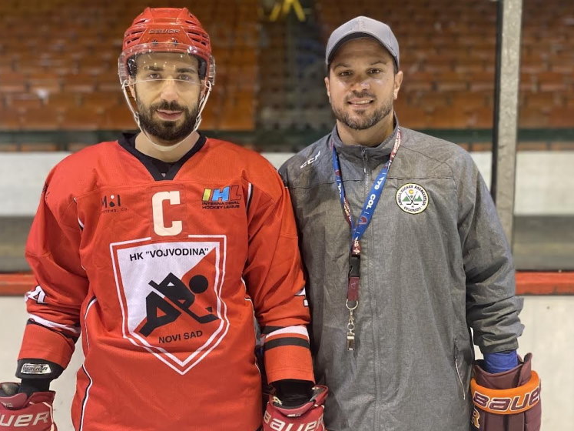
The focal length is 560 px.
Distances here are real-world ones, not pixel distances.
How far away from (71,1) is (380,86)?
2.39m

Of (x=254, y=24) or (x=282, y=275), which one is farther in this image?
(x=254, y=24)

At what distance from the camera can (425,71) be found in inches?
118

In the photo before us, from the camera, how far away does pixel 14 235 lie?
2607 mm

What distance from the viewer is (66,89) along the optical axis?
10.1ft

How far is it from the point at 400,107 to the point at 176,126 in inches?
71.0

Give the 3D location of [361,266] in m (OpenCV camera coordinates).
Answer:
(0.18, 0.12, 1.35)

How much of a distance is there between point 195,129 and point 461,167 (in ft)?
2.16

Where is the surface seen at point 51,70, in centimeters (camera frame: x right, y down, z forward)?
(-136, -83, 316)

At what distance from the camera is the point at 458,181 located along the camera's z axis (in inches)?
54.2

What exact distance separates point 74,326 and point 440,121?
6.41 ft

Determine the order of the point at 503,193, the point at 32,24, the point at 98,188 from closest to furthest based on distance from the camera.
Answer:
1. the point at 98,188
2. the point at 503,193
3. the point at 32,24

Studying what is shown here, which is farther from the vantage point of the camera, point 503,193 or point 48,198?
point 503,193

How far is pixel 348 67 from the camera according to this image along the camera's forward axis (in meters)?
1.36

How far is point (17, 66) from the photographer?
302cm

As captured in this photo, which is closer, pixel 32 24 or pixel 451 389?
pixel 451 389

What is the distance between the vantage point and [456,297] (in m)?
1.40

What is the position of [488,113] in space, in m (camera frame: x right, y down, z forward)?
(0.84, -0.43, 2.38)

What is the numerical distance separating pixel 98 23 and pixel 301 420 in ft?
8.39

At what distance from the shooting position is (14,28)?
2968 mm

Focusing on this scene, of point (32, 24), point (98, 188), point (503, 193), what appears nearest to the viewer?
point (98, 188)

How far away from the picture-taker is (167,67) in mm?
1321

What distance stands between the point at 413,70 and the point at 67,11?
1.90 meters
